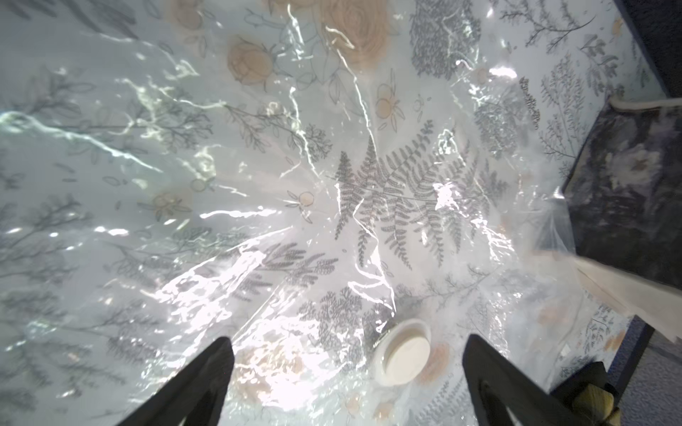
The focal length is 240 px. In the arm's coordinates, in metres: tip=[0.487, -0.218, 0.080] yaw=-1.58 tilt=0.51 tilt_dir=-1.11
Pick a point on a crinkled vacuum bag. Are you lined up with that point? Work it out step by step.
Crinkled vacuum bag: at (273, 175)
Spot straight below the gripper: (300, 276)
Gap right in the picture ≈ -0.012 m
Gap up in the picture ≈ 0.059 m
Picture right, in the arm's axes = (cos(yaw), sin(yaw)) = (cos(-1.58), sin(-1.58)) = (-0.009, -1.000)
Picture up, in the arm's axes = (-sin(yaw), cos(yaw)) = (1.000, -0.009)
Move = gap right × picture right + gap up × picture up = -0.012 × (-0.009, -1.000) + 0.059 × (1.000, -0.009) = (0.059, 0.011) m
New position = tip + move = (0.487, -0.218) + (0.059, 0.011) = (0.546, -0.207) m
Distance to move = √(0.059² + 0.011²) = 0.060 m
Lined up (within 0.02 m)? 0.060 ≥ 0.02, so no
